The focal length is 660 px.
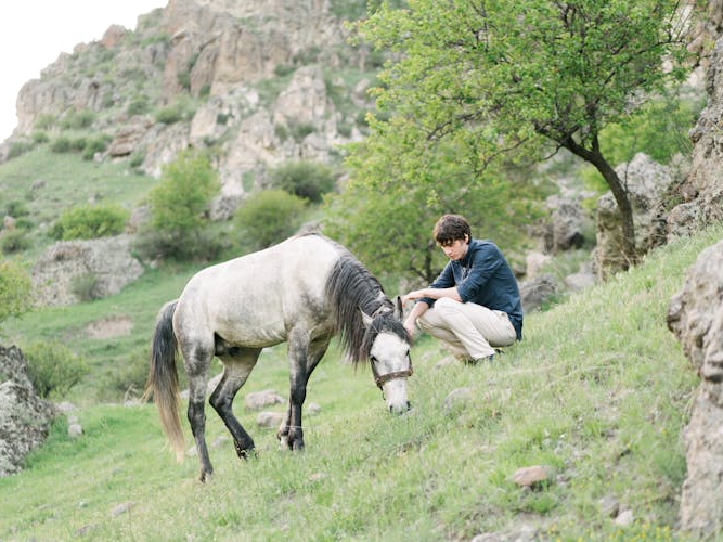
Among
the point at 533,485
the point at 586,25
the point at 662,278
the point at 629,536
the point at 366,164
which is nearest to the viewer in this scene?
the point at 629,536

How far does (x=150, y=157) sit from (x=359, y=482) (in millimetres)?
75861

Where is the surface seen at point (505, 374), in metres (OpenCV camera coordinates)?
(1.40, 1.00, 6.39)

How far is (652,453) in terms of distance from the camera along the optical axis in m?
4.25

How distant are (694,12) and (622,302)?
9.77 meters

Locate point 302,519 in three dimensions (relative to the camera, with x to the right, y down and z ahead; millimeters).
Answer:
(-462, 1967, 5249)

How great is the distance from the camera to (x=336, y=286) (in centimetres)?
733

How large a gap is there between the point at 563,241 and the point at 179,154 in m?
35.6

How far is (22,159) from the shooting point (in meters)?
78.4

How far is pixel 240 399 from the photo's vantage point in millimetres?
17585

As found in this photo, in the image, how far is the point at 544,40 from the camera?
520 inches

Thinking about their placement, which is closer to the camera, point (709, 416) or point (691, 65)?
point (709, 416)

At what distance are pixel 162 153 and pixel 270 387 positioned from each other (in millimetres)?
62357

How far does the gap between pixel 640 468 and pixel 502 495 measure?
2.95 feet

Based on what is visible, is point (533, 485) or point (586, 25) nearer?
point (533, 485)

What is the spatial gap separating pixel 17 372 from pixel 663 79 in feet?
57.7

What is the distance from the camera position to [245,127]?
73278 mm

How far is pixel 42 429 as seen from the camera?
16.0m

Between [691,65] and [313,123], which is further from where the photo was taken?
[313,123]

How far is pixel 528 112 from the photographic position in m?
12.6

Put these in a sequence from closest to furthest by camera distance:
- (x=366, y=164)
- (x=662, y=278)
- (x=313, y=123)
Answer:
(x=662, y=278) < (x=366, y=164) < (x=313, y=123)

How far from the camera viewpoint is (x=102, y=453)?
15116 mm

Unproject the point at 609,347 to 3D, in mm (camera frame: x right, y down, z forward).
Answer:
(2302, 708, 6095)
